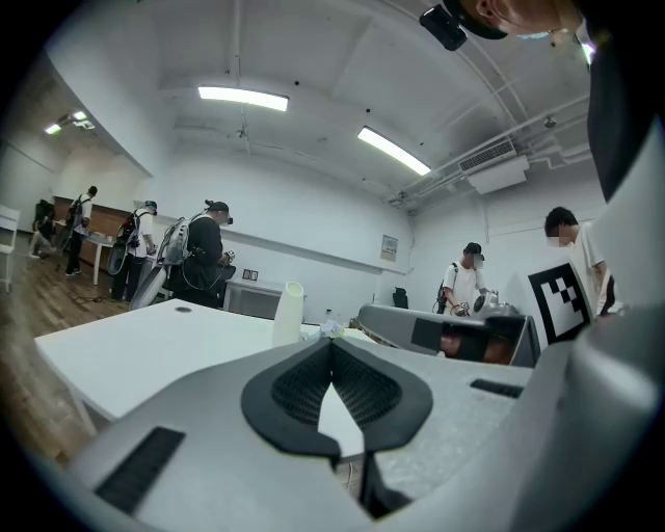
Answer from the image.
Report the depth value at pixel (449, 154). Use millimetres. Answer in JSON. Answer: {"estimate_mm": 2000}
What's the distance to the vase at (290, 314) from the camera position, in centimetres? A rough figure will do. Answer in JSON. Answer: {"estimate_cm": 39}
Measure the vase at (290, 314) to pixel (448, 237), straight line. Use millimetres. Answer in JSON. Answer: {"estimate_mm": 3468}
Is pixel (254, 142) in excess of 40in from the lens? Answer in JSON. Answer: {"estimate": true}
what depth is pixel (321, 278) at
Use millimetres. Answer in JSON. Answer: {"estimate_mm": 2995}
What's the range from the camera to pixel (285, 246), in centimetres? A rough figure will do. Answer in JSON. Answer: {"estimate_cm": 281}
